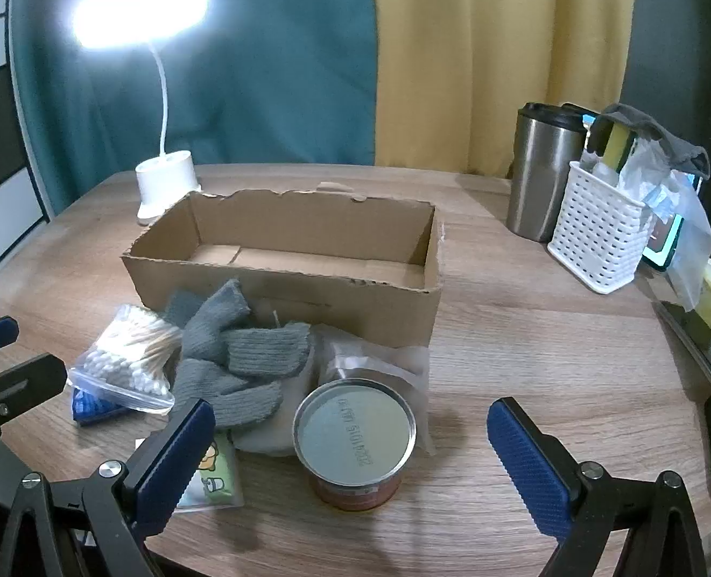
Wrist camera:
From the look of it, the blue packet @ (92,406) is seventeen centimetres from the camera.
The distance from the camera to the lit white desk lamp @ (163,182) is forty-one centimetres.
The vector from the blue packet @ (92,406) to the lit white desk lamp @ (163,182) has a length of thirty-five centimetres.
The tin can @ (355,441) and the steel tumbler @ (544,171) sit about thirty-four centimetres from each other.
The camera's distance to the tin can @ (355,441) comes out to fourteen centimetres.
